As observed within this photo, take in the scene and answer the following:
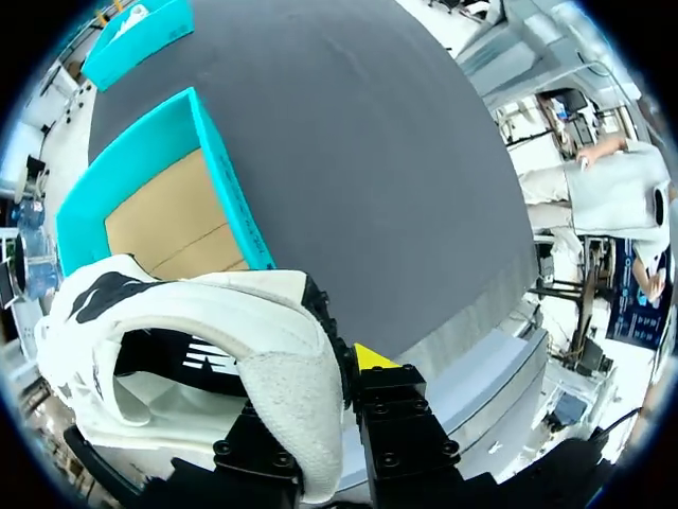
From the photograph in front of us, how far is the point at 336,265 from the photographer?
0.35 m

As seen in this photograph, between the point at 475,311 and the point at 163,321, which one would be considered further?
the point at 475,311

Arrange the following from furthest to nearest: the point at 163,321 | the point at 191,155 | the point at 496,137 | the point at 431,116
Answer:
the point at 496,137 → the point at 431,116 → the point at 191,155 → the point at 163,321

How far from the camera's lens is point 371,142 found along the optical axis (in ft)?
1.15

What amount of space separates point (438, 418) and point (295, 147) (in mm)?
847

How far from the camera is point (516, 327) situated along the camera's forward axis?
1.20 metres

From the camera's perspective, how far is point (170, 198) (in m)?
0.28

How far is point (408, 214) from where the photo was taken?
1.229ft

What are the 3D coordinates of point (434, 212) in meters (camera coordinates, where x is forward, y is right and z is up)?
(0.387, 0.183, 0.089)

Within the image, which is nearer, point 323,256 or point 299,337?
point 299,337

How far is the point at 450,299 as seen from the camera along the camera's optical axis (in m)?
0.41

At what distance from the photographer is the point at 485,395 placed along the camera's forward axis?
1.737 ft

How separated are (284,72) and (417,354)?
61.3 centimetres

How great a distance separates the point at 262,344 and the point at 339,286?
28.9 cm

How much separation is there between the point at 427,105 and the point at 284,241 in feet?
1.36

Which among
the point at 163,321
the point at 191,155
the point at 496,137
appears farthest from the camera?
the point at 496,137

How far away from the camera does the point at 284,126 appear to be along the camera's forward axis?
12.53 inches

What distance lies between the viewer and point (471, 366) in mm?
684

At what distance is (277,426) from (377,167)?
38.0 cm

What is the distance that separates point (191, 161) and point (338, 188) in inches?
9.94

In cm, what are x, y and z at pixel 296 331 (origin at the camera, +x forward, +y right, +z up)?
(7.8, -1.5, -2.6)

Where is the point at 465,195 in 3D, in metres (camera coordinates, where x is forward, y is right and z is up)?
(0.403, 0.270, 0.135)
